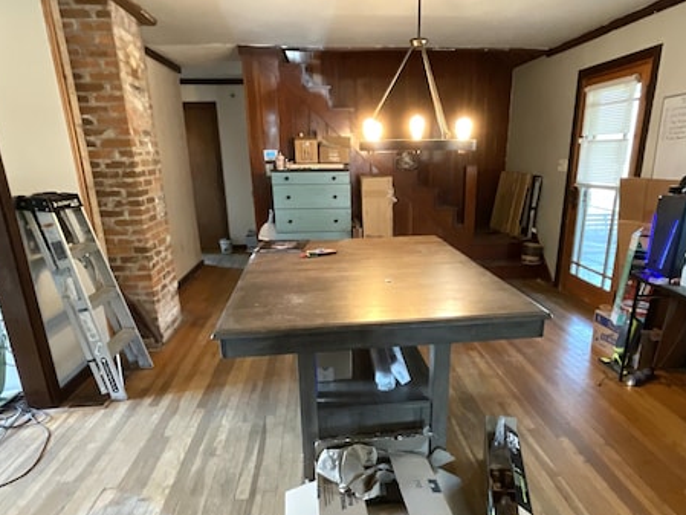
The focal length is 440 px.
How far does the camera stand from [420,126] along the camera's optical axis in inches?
99.2

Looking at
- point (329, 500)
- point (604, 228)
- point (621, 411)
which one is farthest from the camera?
point (604, 228)

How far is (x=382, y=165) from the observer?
5373mm

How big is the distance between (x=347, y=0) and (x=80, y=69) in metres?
1.89

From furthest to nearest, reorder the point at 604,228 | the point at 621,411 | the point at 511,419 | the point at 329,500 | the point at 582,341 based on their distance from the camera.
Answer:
the point at 604,228 → the point at 582,341 → the point at 621,411 → the point at 511,419 → the point at 329,500

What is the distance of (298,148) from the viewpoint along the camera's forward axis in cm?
506

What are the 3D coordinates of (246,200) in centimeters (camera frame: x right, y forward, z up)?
(-142, 686, 82)

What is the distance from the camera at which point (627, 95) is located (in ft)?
12.0

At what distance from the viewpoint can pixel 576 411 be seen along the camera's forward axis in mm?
2407

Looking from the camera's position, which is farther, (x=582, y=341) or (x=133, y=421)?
(x=582, y=341)

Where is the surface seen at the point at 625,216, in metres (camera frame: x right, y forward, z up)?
(2.26, 3.44, 0.32)

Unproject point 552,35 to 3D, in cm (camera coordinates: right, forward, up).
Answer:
(197, 421, 205)

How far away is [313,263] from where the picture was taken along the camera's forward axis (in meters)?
2.47

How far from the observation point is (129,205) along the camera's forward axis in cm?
344

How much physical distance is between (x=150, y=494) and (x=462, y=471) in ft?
4.60

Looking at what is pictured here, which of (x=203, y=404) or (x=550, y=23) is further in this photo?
(x=550, y=23)

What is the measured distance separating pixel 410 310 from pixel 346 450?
2.06 ft

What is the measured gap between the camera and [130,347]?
3.26m

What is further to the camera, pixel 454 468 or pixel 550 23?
pixel 550 23

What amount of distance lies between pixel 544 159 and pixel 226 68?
4083 millimetres

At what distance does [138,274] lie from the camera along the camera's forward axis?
11.5ft

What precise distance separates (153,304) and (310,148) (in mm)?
2445

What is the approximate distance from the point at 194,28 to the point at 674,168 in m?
3.96
